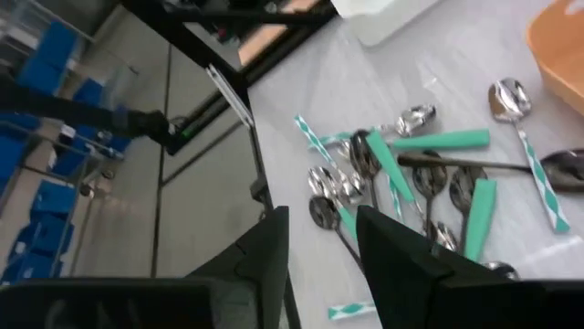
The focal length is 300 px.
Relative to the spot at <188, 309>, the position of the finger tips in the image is higher.
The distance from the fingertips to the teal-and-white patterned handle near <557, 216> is 284 mm.
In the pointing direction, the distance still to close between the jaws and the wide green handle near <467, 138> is 236 mm.
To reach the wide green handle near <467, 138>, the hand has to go right.
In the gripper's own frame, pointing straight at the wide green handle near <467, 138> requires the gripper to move down.
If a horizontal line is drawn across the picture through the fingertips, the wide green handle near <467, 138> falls above it.
